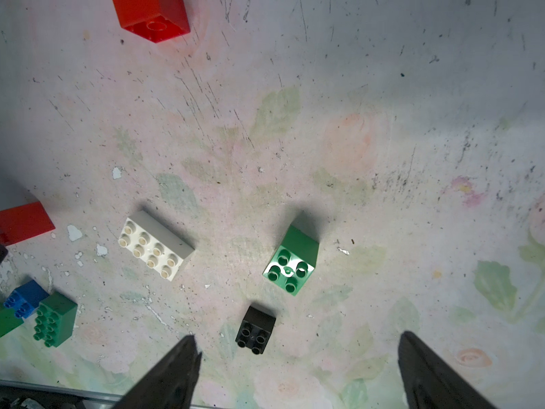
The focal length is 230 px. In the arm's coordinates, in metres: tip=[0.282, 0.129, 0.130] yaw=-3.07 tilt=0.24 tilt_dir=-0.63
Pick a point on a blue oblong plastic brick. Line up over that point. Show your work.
Blue oblong plastic brick: pixel (25, 299)
Where the gripper would land: (319, 229)
Gap right in the picture ≈ -0.359 m
Gap up in the picture ≈ -0.107 m
Picture right, in the arm's axes = (cos(yaw), sin(yaw)) = (cos(-3.07), sin(-3.07)) = (-0.997, -0.072)
Picture up, in the arm's axes = (-sin(yaw), cos(yaw)) = (0.072, -0.997)
Move = gap right × picture right + gap up × picture up = -0.359 × (-0.997, -0.072) + (-0.107) × (0.072, -0.997) = (0.350, 0.133) m
Goal = tip + move = (0.282, 0.129) + (0.350, 0.133) = (0.632, 0.262) m
Distance to move = √(0.350² + 0.133²) = 0.374 m
Lined up to begin with (within 0.02 m)? 0.374 ≥ 0.02, so no
